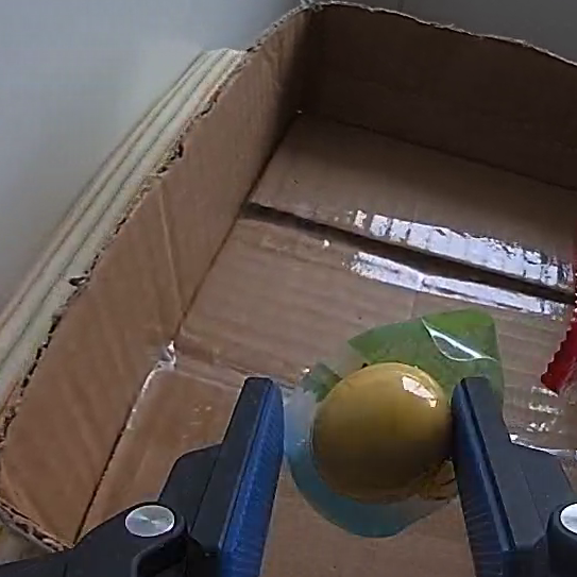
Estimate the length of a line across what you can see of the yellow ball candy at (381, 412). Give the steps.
Real size ≈ 2.5 cm
Edge pixels: (381, 362), (381, 501)
Apparent size = 501 − 362 = 139 px
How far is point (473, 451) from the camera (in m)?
0.097
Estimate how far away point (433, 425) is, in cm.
10.9
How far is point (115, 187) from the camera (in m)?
0.270
